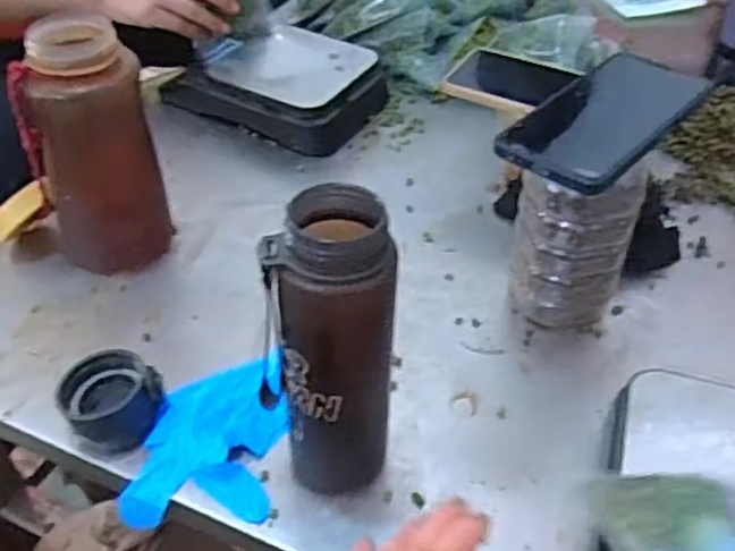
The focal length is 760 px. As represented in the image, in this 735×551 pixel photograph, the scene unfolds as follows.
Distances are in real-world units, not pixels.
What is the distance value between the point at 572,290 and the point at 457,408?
125 millimetres

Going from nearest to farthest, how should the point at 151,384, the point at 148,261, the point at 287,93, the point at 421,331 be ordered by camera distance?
the point at 151,384
the point at 421,331
the point at 148,261
the point at 287,93

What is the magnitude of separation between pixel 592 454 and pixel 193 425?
0.872 feet

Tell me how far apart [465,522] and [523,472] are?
131 mm

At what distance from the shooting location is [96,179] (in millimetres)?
592

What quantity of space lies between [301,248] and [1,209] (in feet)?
1.20

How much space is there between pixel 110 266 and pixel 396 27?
44.1 centimetres

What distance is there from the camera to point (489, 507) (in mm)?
471

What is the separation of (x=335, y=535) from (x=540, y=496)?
13.1 centimetres

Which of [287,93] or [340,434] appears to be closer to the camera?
[340,434]

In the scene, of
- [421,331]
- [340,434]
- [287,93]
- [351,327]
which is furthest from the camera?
[287,93]

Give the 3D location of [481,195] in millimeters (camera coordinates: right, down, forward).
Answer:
(109, -76, 727)

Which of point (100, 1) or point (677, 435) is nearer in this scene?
point (677, 435)

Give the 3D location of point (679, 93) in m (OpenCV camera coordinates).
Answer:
(0.216, -0.126, 0.525)

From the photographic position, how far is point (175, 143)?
78.3 cm

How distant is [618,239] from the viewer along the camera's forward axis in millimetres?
541

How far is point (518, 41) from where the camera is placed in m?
0.82

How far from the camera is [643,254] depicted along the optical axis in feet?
2.10

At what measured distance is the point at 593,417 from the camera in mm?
528

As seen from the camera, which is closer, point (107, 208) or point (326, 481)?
point (326, 481)

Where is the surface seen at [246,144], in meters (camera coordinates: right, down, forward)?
(-0.124, -0.134, 0.779)

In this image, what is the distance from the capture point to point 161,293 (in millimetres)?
625

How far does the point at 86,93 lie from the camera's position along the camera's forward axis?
1.807ft
